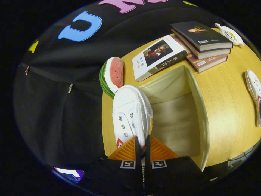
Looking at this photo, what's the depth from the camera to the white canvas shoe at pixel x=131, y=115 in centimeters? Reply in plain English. Its depth is about 14.3 centimetres.
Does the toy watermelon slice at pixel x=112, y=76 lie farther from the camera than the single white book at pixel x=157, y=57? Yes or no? Yes
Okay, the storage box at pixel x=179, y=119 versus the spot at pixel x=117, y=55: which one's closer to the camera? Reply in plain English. Going with the storage box at pixel x=179, y=119.
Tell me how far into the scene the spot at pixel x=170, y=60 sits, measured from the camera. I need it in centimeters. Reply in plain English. The camera is 29.7 centimetres from the spot at pixel x=170, y=60.
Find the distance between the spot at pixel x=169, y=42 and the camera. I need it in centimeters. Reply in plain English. It's 29.8 centimetres away.
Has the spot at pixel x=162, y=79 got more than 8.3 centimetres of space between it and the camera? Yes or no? Yes
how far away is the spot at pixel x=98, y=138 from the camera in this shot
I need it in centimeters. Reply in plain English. The camera is 87.0 centimetres from the spot at pixel x=98, y=138.
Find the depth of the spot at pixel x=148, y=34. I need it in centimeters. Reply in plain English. Close to 50.0 centimetres.
